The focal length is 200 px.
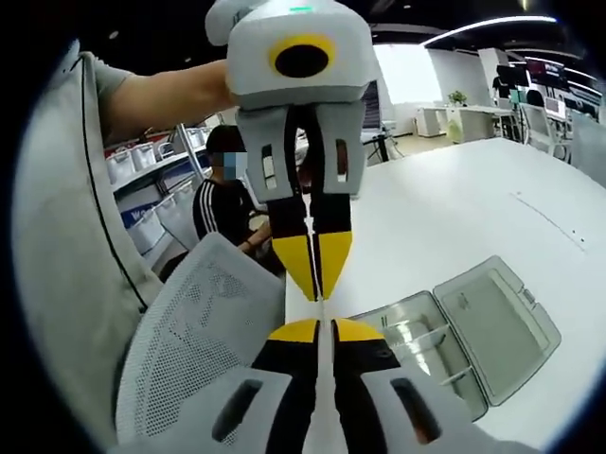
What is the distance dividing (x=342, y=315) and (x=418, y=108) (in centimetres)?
501.7

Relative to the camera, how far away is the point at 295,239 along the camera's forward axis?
0.115 metres

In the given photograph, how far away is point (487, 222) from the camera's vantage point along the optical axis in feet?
0.960

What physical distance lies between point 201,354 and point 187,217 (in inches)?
37.15

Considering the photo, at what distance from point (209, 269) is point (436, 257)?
35.4 centimetres

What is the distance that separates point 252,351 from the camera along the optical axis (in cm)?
23.9

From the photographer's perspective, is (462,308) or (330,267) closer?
(330,267)

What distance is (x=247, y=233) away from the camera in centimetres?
96.7

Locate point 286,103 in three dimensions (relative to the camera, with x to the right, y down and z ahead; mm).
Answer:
(-19, -75, 100)

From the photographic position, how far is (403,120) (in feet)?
12.501

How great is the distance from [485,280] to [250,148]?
0.292m

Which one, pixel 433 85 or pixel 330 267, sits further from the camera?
pixel 433 85

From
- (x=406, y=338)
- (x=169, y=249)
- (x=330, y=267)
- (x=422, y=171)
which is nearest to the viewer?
(x=330, y=267)

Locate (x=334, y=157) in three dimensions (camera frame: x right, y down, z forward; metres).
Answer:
(0.010, -0.044, 0.114)

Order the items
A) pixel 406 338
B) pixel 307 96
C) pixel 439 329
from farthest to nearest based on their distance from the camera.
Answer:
pixel 406 338 → pixel 439 329 → pixel 307 96

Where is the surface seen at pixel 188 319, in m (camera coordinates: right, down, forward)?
(-0.167, 0.115, 0.201)

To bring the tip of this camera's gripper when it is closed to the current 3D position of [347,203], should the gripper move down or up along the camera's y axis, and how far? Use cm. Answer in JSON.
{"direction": "up", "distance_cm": 7.1}

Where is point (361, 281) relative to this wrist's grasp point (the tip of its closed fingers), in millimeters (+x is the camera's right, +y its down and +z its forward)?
(57, 25, 176)

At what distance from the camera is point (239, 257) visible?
31.1cm

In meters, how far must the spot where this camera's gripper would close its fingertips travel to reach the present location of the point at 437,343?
0.153

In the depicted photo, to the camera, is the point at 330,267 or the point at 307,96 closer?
the point at 307,96

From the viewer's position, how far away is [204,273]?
9.92 inches

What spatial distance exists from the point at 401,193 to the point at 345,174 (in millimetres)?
438

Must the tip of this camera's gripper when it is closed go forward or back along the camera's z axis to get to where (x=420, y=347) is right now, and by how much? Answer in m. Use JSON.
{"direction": "forward", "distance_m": 0.041}

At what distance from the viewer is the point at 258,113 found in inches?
4.07

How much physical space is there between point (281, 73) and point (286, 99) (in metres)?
0.027

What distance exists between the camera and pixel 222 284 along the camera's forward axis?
26.8cm
